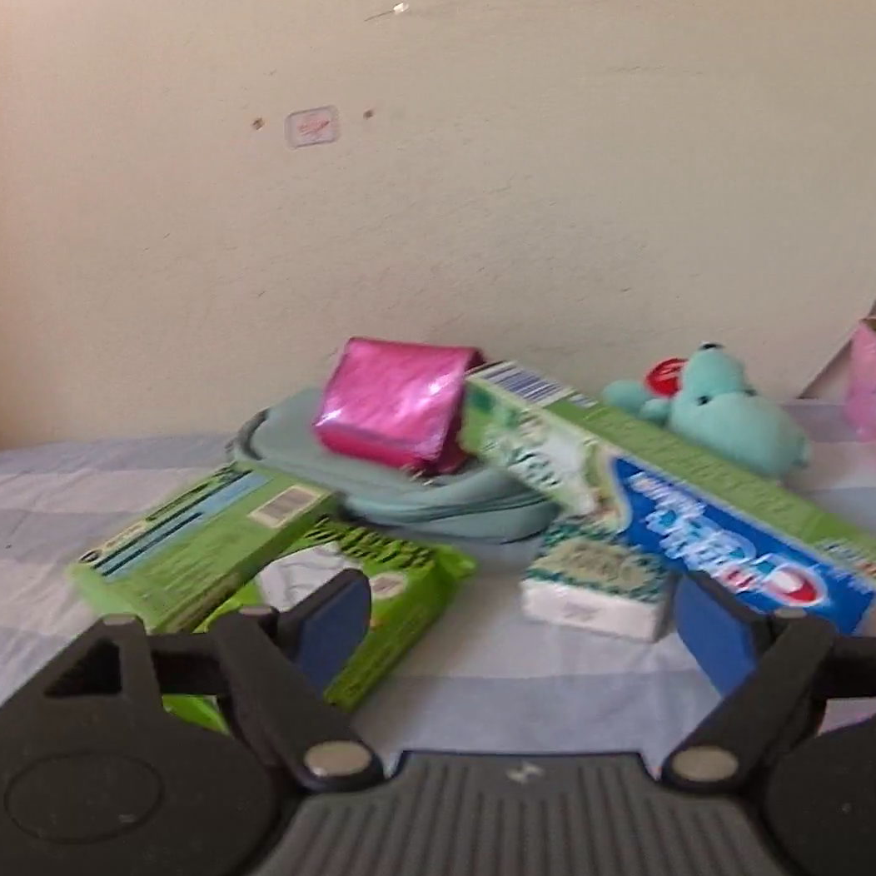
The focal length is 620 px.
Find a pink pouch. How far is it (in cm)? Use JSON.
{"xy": [399, 405], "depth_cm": 34.2}
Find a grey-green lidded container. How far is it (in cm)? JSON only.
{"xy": [436, 500], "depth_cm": 29.8}
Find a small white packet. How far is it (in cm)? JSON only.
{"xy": [589, 588], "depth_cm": 23.5}
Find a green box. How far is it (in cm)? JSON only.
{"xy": [203, 546], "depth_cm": 26.2}
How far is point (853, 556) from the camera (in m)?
0.205
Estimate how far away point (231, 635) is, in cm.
8.5
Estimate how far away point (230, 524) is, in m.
0.279
